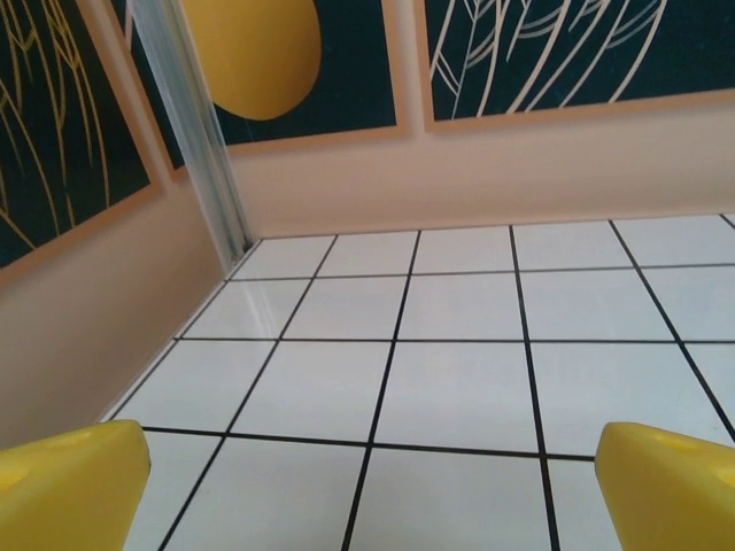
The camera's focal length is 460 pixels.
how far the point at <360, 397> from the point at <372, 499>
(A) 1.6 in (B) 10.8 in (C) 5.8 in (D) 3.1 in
(D)

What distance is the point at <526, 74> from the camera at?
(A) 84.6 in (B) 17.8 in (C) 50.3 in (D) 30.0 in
(B)

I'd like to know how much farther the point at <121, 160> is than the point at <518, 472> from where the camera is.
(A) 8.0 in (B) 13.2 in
(A)

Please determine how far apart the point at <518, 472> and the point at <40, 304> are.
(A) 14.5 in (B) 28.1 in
(A)

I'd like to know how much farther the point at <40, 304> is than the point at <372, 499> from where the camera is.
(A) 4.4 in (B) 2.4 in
(A)

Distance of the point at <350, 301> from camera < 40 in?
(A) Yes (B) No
(A)

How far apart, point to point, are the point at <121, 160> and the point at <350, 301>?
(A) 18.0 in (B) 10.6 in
(B)

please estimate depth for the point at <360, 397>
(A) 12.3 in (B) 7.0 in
(A)

